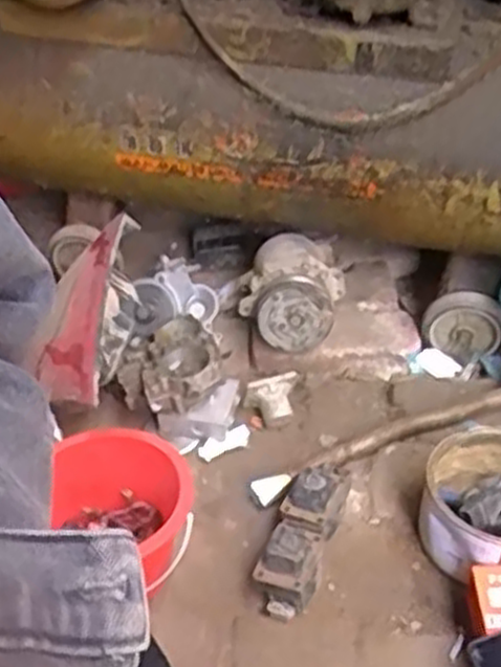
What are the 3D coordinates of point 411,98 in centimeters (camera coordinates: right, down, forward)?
(18.0, -26.3, 93.5)

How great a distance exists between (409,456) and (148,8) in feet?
2.024

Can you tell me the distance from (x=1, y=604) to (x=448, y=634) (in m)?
0.671

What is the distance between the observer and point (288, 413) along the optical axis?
101.0 cm

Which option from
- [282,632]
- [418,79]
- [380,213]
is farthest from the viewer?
[380,213]

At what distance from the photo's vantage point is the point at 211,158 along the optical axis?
3.359 feet

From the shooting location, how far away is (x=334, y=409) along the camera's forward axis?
1.040 m

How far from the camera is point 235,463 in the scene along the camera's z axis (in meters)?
0.979

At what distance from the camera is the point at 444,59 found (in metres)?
0.907

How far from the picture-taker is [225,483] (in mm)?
965

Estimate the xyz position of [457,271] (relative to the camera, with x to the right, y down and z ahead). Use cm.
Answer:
(27.8, -8.2, 111.5)

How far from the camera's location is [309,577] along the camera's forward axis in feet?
2.700

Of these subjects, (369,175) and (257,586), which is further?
(369,175)

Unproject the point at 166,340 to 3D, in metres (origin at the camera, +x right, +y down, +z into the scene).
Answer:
(-0.107, 0.010, 1.025)

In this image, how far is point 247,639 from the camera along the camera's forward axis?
2.650ft

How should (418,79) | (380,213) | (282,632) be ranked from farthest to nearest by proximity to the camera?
1. (380,213)
2. (418,79)
3. (282,632)

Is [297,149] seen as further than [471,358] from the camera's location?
No

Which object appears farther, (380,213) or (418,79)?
(380,213)

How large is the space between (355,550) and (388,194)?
42.4cm

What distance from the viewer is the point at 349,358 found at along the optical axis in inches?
43.13

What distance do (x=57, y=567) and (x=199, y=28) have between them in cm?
82.0

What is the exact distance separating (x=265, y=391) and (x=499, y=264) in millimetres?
339

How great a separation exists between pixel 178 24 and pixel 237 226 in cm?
33.5
